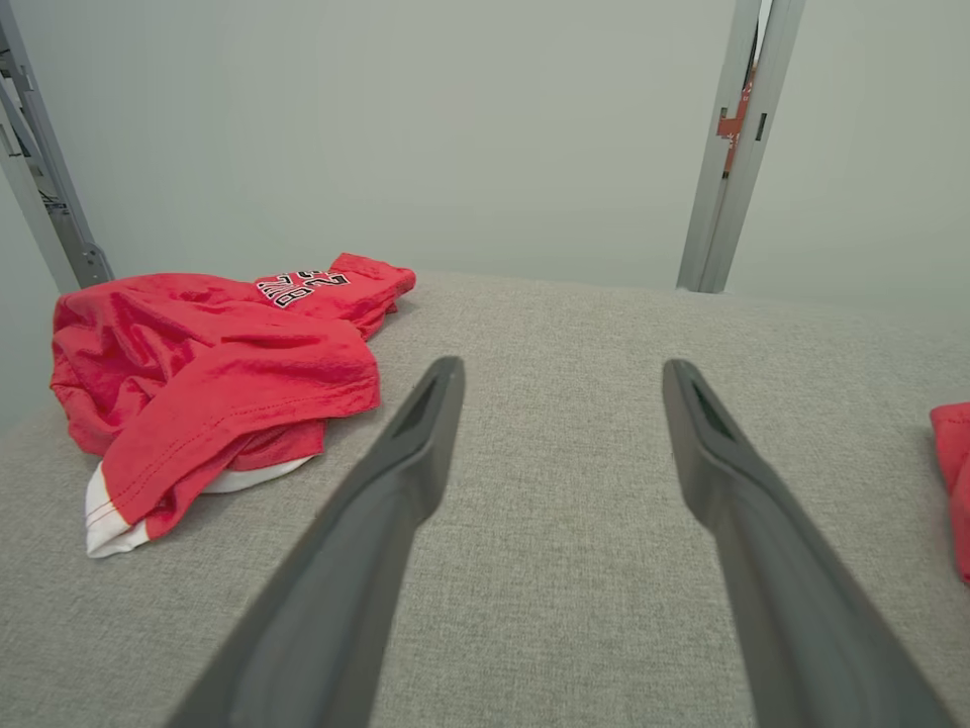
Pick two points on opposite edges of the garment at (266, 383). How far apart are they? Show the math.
Physical size ≈ 15.3 cm
Edges: (69, 427), (374, 360)
Apparent size = √((374 − 69)² + (427 − 360)²) = 312 px
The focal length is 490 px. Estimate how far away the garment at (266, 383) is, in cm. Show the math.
Depth = focal length × physical size ÷ apparent size = 490 × 15.3 ÷ 312 = 24.0 cm
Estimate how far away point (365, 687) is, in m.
0.06
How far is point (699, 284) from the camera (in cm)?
76.9
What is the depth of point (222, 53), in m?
0.64
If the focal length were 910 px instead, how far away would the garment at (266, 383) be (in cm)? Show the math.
Depth = focal length × physical size ÷ apparent size = 910 × 15.3 ÷ 312 = 44.6 cm
